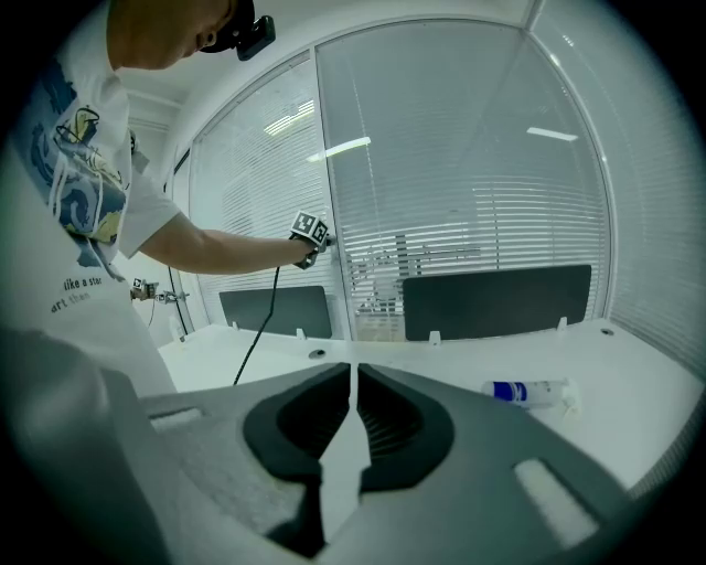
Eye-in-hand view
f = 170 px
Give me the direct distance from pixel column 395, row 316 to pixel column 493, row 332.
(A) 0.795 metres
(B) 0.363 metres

(B) 0.363 metres

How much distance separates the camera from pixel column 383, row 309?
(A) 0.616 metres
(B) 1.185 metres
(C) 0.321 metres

(A) 0.616 metres

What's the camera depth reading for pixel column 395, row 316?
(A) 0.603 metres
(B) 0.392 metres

(A) 0.603 metres

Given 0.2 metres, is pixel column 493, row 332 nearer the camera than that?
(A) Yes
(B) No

(B) No

